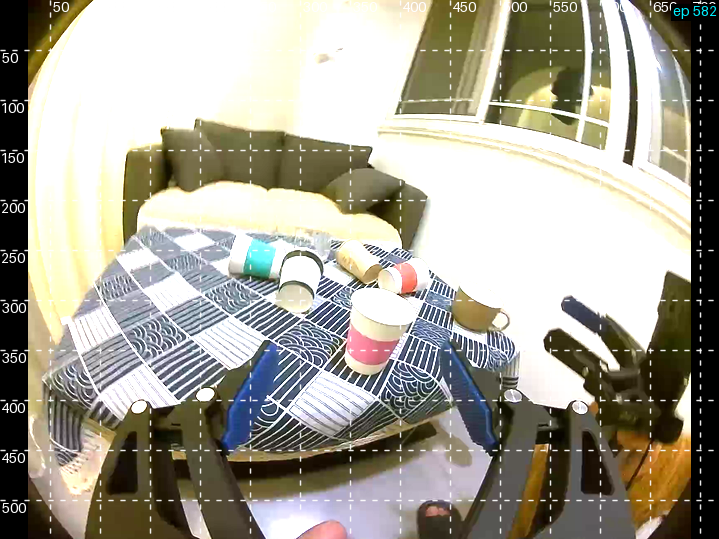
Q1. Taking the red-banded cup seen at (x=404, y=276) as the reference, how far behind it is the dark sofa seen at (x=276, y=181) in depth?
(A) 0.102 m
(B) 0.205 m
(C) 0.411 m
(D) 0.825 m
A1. D

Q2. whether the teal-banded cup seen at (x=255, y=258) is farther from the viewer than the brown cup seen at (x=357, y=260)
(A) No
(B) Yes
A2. A

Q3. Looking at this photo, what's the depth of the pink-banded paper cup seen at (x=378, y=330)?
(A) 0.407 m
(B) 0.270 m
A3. B

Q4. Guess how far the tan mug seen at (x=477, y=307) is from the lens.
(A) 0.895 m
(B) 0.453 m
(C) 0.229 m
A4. B

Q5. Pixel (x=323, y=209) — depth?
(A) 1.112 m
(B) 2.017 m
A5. A

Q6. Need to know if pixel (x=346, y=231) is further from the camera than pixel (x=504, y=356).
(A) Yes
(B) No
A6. A

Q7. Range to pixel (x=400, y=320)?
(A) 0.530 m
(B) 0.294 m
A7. B

